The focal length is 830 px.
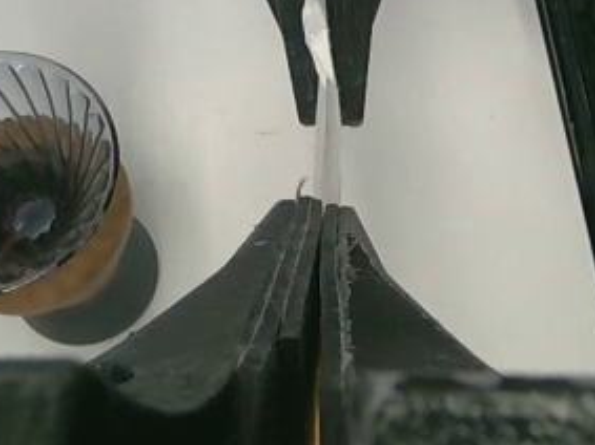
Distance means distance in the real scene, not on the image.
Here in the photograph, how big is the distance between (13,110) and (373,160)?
25.7cm

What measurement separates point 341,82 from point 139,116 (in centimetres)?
38.3

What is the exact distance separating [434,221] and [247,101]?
6.07 inches

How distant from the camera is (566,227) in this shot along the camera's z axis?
1.817ft

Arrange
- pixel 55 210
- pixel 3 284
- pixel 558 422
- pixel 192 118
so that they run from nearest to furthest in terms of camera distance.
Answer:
pixel 558 422 → pixel 3 284 → pixel 55 210 → pixel 192 118

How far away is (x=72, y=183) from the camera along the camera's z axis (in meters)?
0.399

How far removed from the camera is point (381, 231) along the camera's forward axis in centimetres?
55.1

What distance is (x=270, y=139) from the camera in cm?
56.9

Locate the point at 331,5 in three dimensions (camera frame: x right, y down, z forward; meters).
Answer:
(0.008, -0.054, 0.199)

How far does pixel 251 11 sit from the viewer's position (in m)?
0.598

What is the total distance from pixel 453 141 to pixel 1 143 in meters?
0.304

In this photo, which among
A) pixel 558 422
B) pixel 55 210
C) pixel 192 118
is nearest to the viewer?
pixel 558 422

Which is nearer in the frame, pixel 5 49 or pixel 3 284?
pixel 3 284

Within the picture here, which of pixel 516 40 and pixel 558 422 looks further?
pixel 516 40

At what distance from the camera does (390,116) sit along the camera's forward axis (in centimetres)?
57.6

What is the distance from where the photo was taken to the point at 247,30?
59.3 centimetres

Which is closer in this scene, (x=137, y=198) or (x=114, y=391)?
(x=114, y=391)

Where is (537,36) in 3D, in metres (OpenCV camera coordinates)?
(0.180, -0.139, 0.596)

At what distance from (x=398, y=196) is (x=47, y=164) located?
0.242 meters

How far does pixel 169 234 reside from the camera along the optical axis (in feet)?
1.798

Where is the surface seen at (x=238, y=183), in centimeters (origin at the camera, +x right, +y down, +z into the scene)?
(-3.9, -2.7, 55.9)

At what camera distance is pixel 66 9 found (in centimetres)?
59.7

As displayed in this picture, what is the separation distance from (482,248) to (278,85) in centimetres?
18.2
